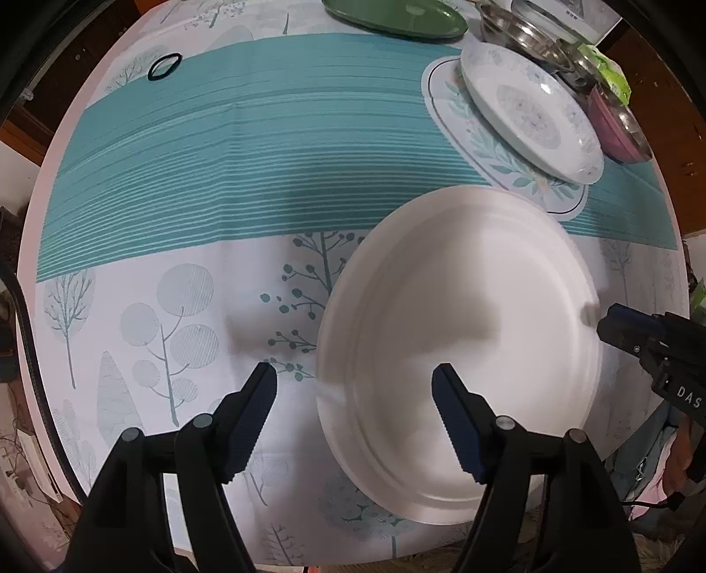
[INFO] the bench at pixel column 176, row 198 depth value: 15 cm
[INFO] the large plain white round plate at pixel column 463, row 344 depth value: 16 cm
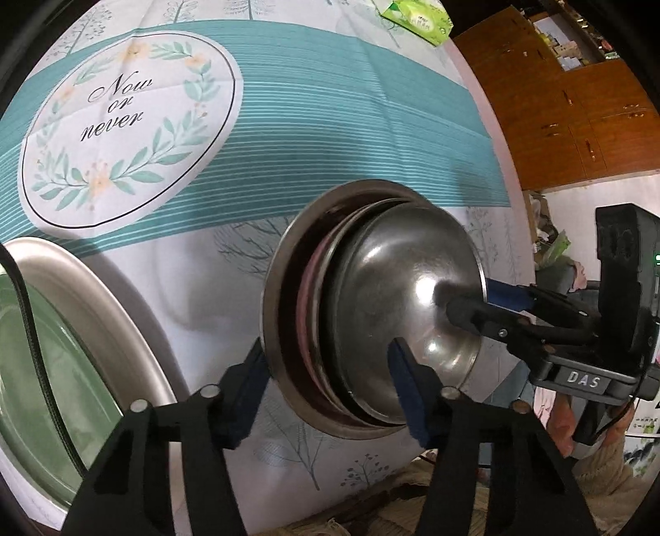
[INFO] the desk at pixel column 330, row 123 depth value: 18 cm
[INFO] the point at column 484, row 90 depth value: 112 cm
